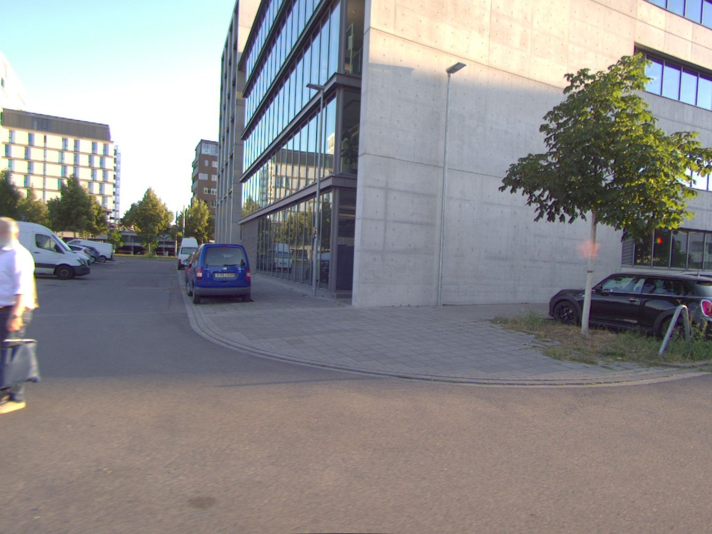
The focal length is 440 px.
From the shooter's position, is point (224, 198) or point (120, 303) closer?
point (120, 303)

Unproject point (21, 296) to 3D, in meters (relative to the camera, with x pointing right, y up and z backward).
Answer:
(-3.22, -0.27, -4.12)

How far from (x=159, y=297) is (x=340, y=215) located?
26.3 ft

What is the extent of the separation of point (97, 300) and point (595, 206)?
1295cm

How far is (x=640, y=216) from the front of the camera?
32.3 ft

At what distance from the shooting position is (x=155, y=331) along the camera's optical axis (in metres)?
8.07

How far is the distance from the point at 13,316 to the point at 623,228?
10977 mm

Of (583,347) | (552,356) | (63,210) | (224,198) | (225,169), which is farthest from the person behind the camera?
(63,210)

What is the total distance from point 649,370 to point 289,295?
10.2m

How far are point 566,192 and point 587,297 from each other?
7.59 feet

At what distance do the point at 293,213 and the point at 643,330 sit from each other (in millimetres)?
14181

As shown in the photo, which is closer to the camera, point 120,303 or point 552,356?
point 552,356

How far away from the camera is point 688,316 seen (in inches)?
312

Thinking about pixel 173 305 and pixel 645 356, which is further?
pixel 173 305

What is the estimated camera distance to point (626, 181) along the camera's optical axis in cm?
829

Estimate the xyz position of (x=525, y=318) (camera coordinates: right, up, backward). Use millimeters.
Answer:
(3974, -1172, -10440)

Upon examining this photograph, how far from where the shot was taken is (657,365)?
692cm

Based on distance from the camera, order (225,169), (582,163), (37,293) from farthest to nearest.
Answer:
(225,169) → (582,163) → (37,293)

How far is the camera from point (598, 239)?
58.3ft

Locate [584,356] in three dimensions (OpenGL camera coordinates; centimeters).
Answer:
(371, -140, -724)

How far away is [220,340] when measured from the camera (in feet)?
24.9

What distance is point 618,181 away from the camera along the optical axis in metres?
8.94

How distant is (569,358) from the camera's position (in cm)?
705
